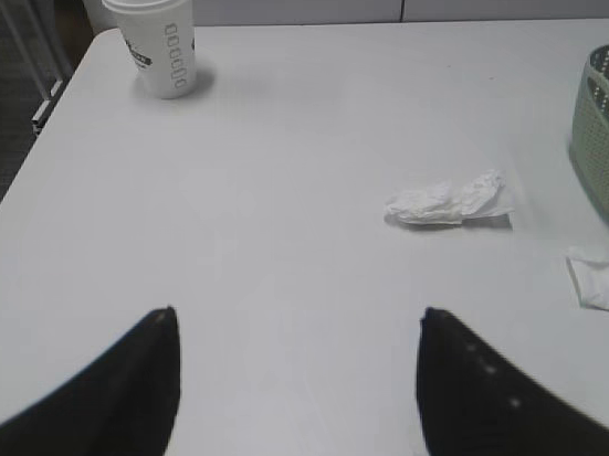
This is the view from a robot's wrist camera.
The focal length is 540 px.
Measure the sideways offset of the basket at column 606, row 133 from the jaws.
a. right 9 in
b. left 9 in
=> a. right 9 in
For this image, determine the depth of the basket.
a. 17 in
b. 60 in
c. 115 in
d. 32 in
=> a. 17 in
